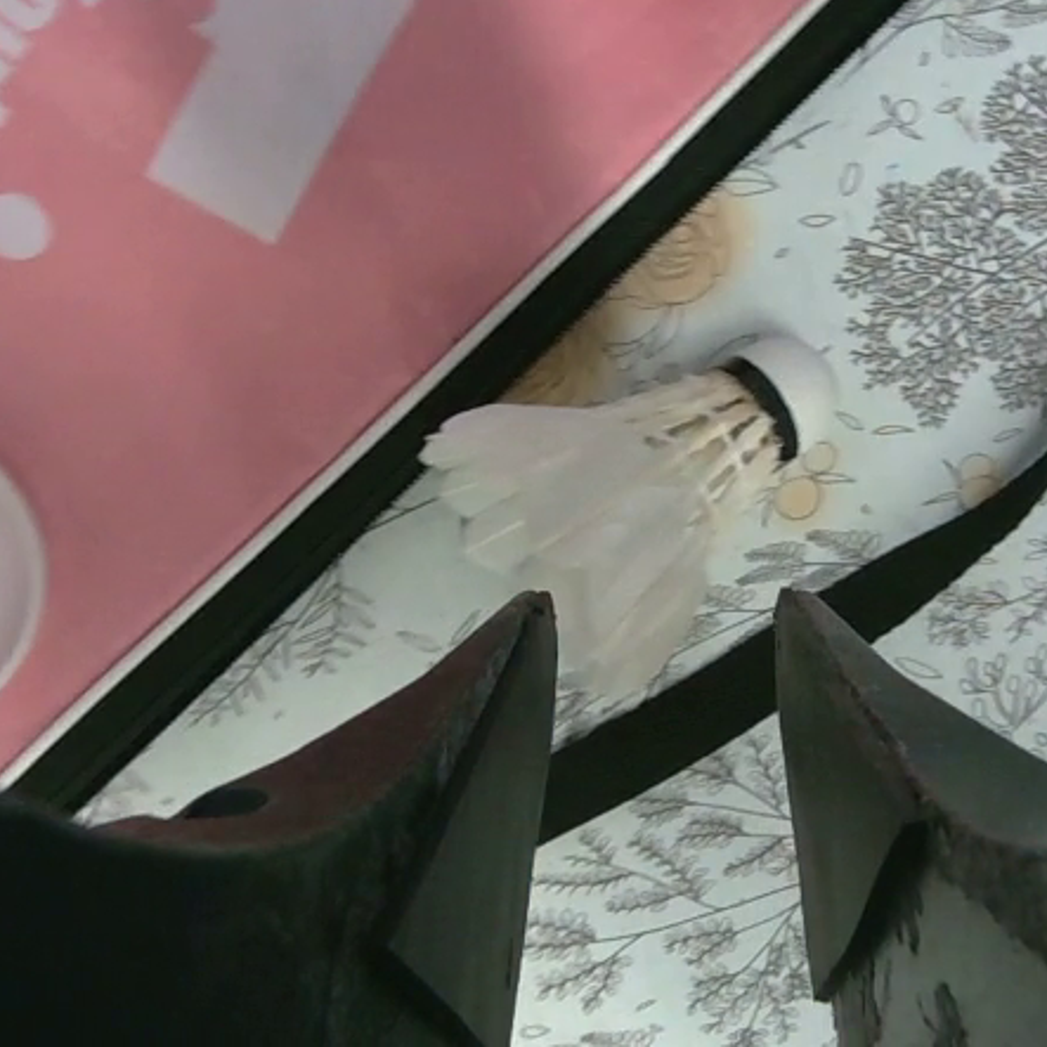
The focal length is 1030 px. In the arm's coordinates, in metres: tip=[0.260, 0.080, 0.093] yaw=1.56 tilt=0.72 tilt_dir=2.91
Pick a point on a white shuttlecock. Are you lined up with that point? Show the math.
White shuttlecock: at (599, 492)
Where the gripper would land if it went straight down: (604, 522)
Error right in the image ≈ -0.001 m
Error up in the image ≈ 0.007 m
Image right, in the arm's axes = (cos(yaw), sin(yaw)) = (cos(1.56), sin(1.56)) = (0.011, 1.000)
Image up, in the arm's axes = (-sin(yaw), cos(yaw)) = (-1.000, 0.011)
Move = error right · image right + error up · image up = -0.001 · (0.011, 1.000) + 0.007 · (-1.000, 0.011) = (-0.007, -0.001) m
New position = tip + move = (0.260, 0.080) + (-0.007, -0.001) = (0.253, 0.079) m
Distance to move = √((-0.007)² + (-0.001)²) = 0.007 m
Lined up (within 0.02 m)? 0.007 < 0.02, so yes
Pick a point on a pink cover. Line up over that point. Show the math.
Pink cover: at (126, 277)
Where the gripper would land if it went straight down: (604, 522)
Error right in the image ≈ -0.091 m
Error up in the image ≈ 0.051 m
Image right, in the arm's axes = (cos(yaw), sin(yaw)) = (cos(1.56), sin(1.56)) = (0.011, 1.000)
Image up, in the arm's axes = (-sin(yaw), cos(yaw)) = (-1.000, 0.011)
Move = error right · image right + error up · image up = -0.091 · (0.011, 1.000) + 0.051 · (-1.000, 0.011) = (-0.052, -0.090) m
New position = tip + move = (0.260, 0.080) + (-0.052, -0.090) = (0.208, -0.010) m
Distance to move = √((-0.052)² + (-0.090)²) = 0.104 m
Lined up before moving (within 0.02 m)? 0.104 ≥ 0.02, so no
